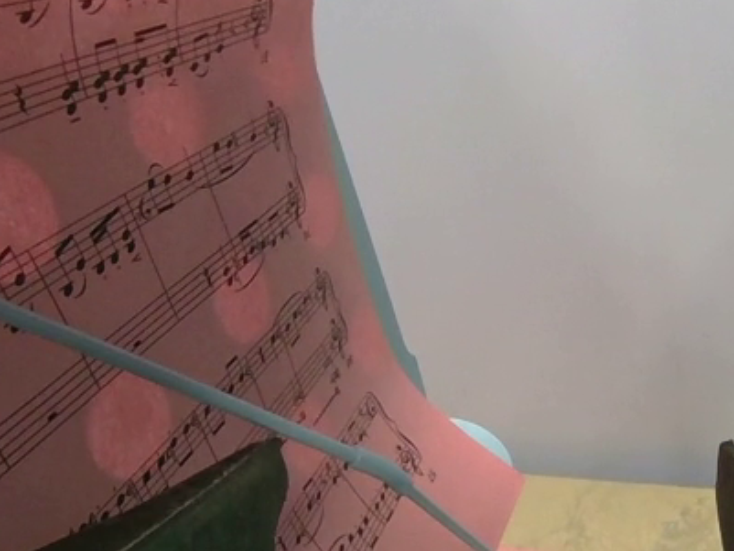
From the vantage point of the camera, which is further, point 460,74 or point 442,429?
point 460,74

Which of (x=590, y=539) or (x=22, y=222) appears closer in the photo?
(x=22, y=222)

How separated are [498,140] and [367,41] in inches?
5.53

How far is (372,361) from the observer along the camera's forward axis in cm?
23.8

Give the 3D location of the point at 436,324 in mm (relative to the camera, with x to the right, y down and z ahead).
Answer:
(75, 52, 834)

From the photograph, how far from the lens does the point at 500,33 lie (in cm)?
65.1

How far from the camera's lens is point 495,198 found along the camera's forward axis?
2.390 feet

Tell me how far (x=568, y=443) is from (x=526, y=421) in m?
0.053

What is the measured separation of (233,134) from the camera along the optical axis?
18.8 cm

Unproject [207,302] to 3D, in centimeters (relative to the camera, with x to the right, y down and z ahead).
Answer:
(-3.2, 0.6, 17.8)

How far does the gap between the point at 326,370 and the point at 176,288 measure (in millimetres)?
59

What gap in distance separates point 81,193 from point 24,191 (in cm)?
1.1

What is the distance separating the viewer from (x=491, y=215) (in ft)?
2.425

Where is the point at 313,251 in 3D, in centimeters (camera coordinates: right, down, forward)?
(-1.3, -0.6, 21.6)

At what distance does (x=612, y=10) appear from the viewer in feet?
1.966

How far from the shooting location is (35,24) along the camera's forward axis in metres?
0.143

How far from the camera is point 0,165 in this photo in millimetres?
138

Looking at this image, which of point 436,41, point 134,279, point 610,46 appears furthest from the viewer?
point 436,41

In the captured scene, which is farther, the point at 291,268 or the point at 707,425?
the point at 707,425

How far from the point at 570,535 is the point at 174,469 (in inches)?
26.88

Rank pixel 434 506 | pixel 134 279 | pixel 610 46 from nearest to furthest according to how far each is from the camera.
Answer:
1. pixel 134 279
2. pixel 434 506
3. pixel 610 46

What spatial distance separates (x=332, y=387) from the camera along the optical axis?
0.218 m

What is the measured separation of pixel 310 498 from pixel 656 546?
625 mm
